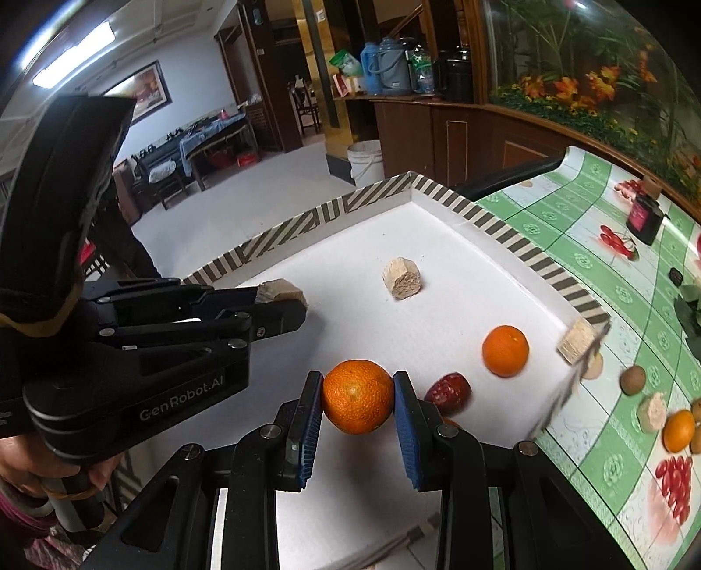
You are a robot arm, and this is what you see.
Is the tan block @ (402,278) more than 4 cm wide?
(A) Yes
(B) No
B
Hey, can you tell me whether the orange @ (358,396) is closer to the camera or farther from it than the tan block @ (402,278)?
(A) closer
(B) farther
A
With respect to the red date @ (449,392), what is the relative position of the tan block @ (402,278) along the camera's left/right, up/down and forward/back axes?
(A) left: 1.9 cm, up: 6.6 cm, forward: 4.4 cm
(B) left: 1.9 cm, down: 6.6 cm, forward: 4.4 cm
A
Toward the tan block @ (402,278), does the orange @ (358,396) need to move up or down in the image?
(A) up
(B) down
A
